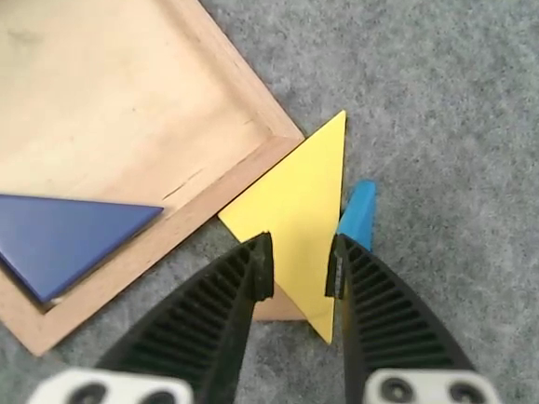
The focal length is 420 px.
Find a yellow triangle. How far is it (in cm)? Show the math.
Location: (303, 199)
Edge pixels: (220, 219), (336, 227)
Apparent size = √((336 − 220)² + (227 − 219)²) = 116 px
Real size ≈ 4.7 cm
Depth = focal length × real size ÷ apparent size = 420 × 4.7 ÷ 116 = 17.0 cm
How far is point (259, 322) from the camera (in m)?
0.167
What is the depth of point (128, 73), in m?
0.162
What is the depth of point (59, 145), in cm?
15.2
